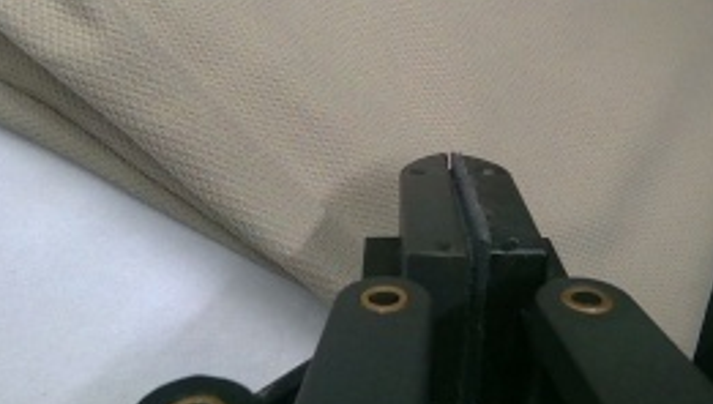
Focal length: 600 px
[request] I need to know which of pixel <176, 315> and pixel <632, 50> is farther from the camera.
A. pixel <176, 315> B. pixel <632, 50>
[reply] B. pixel <632, 50>
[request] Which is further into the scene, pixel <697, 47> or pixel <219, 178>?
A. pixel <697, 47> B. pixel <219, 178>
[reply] A. pixel <697, 47>
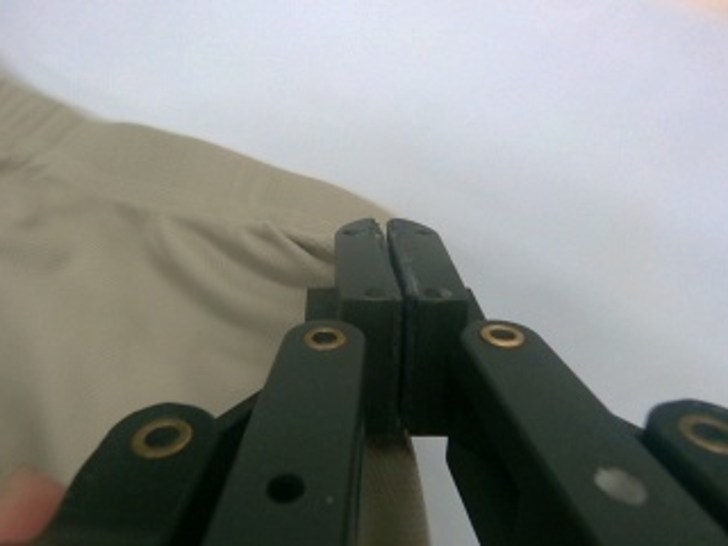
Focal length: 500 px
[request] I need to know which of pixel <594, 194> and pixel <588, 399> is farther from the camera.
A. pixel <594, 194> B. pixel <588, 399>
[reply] A. pixel <594, 194>
